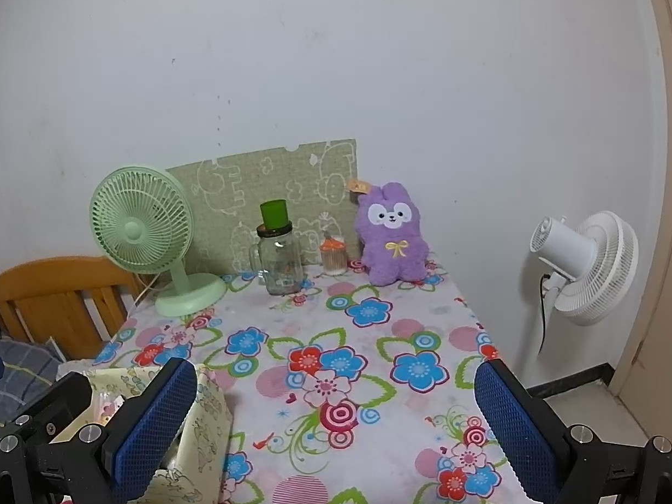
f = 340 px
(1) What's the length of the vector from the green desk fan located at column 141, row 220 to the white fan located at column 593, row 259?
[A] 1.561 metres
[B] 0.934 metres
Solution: B
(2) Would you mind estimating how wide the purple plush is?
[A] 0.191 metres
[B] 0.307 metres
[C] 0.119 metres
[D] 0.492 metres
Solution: C
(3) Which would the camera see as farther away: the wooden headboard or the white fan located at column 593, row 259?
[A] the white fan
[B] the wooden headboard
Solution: B
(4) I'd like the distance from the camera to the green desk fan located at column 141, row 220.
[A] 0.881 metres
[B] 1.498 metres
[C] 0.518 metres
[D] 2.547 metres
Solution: C
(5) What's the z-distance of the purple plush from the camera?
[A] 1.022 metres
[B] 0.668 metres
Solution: B
